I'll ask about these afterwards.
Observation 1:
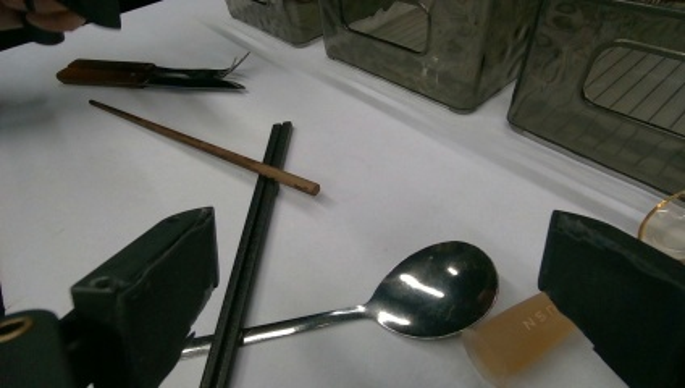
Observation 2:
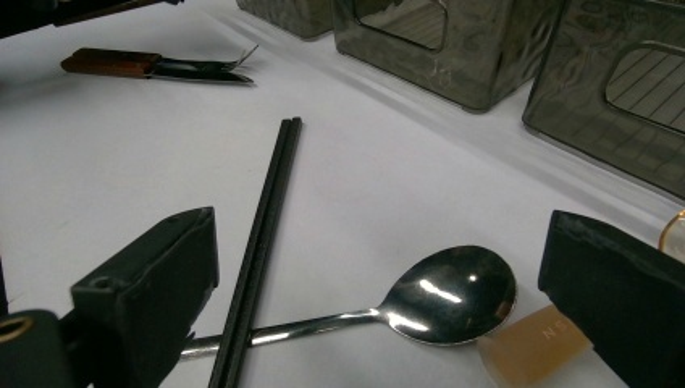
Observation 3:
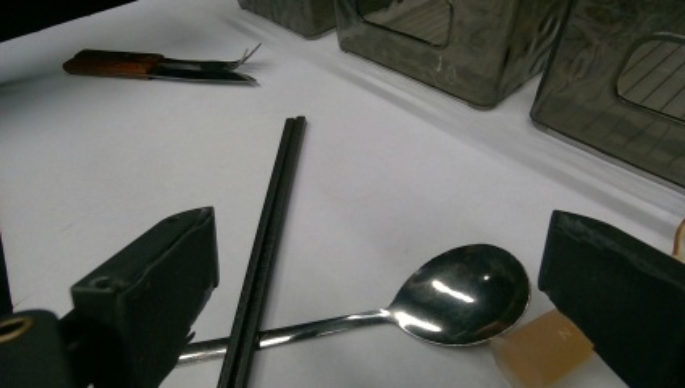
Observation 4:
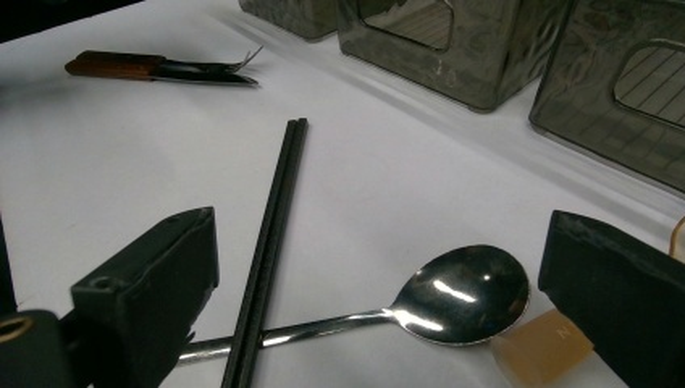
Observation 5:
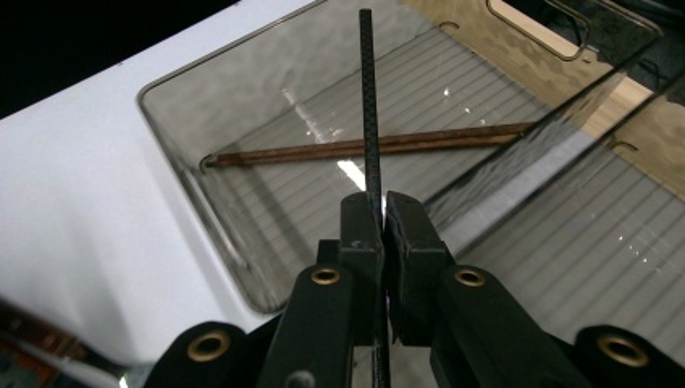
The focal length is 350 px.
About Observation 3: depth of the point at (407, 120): 0.223 m
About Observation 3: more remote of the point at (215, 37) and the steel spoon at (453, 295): the point at (215, 37)
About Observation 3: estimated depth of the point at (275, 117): 0.245 m
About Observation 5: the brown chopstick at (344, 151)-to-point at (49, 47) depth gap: 0.062 m
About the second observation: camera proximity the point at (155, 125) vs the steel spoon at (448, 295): the steel spoon at (448, 295)
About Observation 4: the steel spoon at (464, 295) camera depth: 0.128 m
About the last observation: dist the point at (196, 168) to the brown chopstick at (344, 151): 0.108 m
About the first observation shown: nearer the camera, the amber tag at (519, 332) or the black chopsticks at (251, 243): the amber tag
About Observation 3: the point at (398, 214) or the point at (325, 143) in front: the point at (398, 214)
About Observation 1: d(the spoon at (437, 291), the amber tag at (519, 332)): 0.030 m
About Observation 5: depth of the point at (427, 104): 0.276 m
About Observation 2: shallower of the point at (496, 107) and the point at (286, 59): the point at (496, 107)
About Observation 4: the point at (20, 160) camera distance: 0.250 m
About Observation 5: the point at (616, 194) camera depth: 0.232 m
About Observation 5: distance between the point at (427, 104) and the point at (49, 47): 0.341 m
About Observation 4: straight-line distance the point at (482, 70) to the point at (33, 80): 0.406 m
